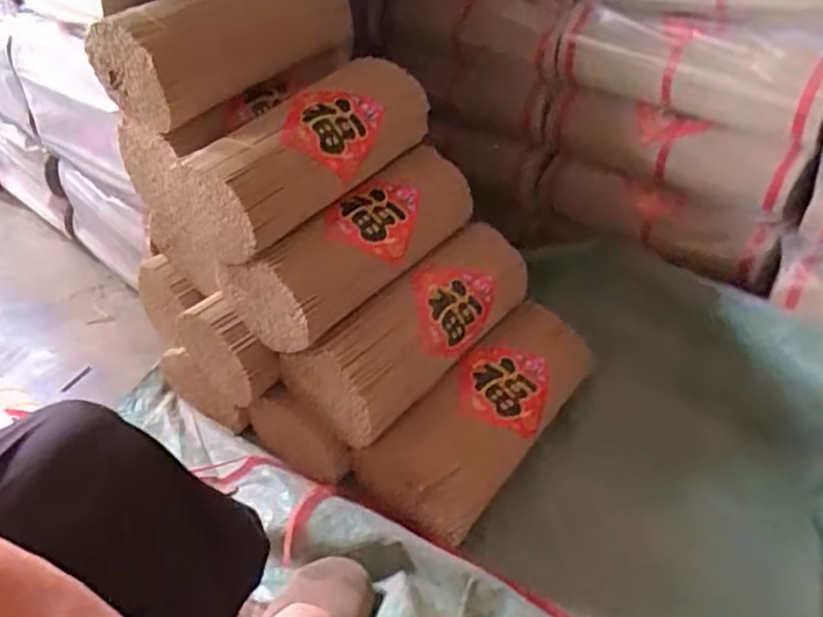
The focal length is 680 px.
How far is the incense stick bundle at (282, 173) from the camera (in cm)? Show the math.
Edges: (180, 227), (419, 84)
Real size ≈ 34.3 cm
Apparent size = sqrt((419 - 180)^2 + (227 - 84)^2) = 279 px
Distance from the camera = focal length * real size / apparent size = 680 * 34.3 / 279 = 83.6 cm
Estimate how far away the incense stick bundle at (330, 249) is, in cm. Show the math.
Edges: (244, 322), (466, 182)
Real size ≈ 32.7 cm
Apparent size = sqrt((466 - 244)^2 + (322 - 182)^2) = 262 px
Distance from the camera = focal length * real size / apparent size = 680 * 32.7 / 262 = 84.9 cm
